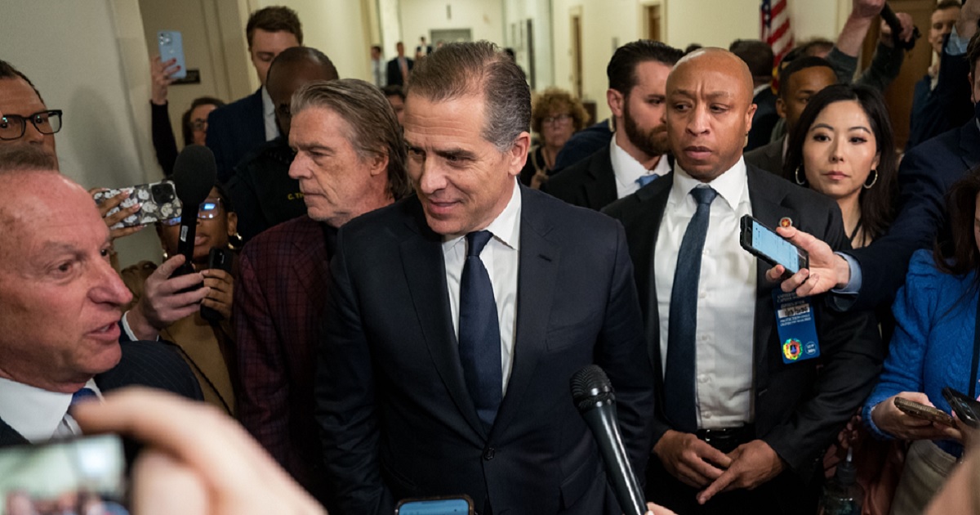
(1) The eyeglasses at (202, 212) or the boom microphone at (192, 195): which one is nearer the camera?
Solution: The boom microphone.
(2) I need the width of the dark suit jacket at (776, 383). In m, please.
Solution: 0.520 meters.
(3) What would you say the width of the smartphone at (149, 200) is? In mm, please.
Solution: 69 millimeters.
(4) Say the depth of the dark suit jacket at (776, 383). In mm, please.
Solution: 1460 millimeters.
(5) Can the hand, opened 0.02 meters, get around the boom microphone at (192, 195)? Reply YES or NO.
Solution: NO.
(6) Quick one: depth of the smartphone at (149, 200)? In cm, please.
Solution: 152.6 centimeters.
